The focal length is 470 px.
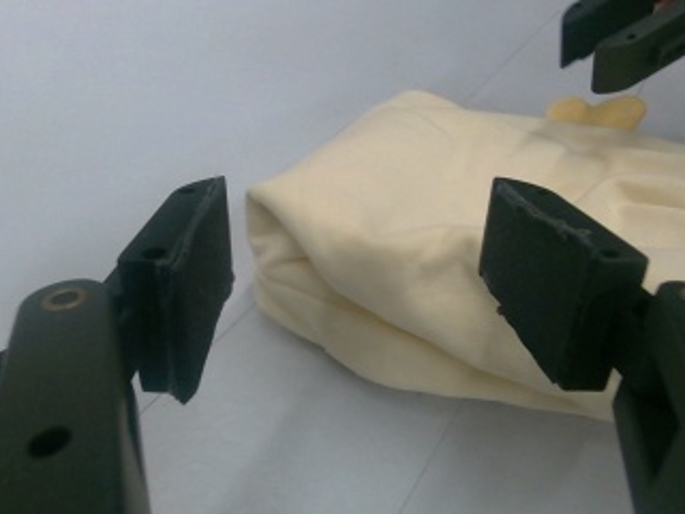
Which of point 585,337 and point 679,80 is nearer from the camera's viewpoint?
point 585,337

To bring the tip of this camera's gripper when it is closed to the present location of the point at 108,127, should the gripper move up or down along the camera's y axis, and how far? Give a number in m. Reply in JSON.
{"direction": "up", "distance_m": 0.065}

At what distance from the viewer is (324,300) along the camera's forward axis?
0.17 m

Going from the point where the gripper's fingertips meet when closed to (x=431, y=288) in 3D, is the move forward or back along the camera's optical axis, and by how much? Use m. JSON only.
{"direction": "forward", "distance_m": 0.042}

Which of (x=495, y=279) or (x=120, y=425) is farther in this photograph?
(x=495, y=279)

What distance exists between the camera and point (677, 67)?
38.3 centimetres

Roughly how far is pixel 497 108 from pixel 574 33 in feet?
0.36

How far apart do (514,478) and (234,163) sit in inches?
7.58

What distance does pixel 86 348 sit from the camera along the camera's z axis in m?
0.06

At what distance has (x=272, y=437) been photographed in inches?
6.61

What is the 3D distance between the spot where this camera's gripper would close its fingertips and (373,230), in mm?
48

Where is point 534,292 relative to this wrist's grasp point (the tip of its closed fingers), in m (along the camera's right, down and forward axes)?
(0.038, 0.012, -0.011)

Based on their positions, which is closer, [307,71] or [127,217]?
[127,217]

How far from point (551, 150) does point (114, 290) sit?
0.586 feet

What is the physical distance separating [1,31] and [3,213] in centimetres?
14.9

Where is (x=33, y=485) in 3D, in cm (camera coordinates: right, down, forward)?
(-3.2, 2.3, 4.6)

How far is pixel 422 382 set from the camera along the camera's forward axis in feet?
0.57

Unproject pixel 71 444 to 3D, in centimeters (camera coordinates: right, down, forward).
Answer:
(-3.0, 2.1, 5.1)

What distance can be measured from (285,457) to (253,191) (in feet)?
0.32

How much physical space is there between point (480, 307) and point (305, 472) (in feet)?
0.28

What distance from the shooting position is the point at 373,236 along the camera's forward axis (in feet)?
0.50

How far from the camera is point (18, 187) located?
0.692ft

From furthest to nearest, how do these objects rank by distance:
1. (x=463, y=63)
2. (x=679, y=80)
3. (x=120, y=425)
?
1. (x=679, y=80)
2. (x=463, y=63)
3. (x=120, y=425)

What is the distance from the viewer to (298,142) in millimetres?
262

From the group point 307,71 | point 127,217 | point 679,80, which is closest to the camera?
point 127,217

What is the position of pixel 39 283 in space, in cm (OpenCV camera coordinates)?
(-12.4, 1.1, 18.5)

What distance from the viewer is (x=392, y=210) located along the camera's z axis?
16.5 cm
